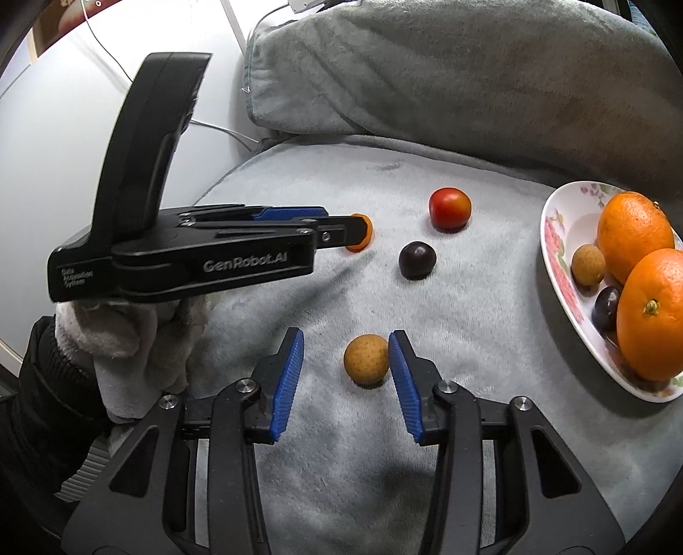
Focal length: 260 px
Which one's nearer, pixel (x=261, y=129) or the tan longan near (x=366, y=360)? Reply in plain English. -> The tan longan near (x=366, y=360), by the look of it.
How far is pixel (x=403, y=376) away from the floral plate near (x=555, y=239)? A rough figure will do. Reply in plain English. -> Straight line: 133 millimetres.
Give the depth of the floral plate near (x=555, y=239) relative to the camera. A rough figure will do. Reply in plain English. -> Around 126 millimetres.
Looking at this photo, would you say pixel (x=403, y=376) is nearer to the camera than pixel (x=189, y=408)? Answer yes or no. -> No
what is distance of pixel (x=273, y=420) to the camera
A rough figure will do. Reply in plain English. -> 64 millimetres from the camera.
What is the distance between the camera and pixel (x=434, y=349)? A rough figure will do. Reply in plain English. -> It's 134 millimetres away.
